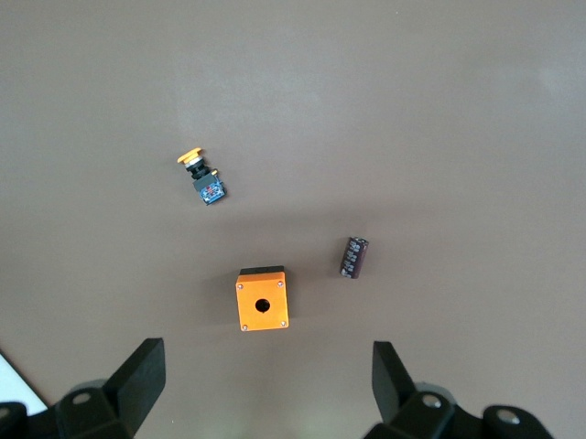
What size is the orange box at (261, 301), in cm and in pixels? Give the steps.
True size ~ 9.4 cm
Endpoints: (259, 267), (263, 329)
Size in pixels = sqrt((263 - 259)**2 + (329 - 267)**2) = 62 px
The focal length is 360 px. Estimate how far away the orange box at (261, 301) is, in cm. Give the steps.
Depth = focal length * true size / size in pixels = 360 * 9.4 / 62 = 54.6 cm
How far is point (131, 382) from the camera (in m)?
0.12
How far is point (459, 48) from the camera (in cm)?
52.1
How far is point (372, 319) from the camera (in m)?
0.60
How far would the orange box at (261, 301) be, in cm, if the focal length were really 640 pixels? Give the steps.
Depth = focal length * true size / size in pixels = 640 * 9.4 / 62 = 97.0 cm
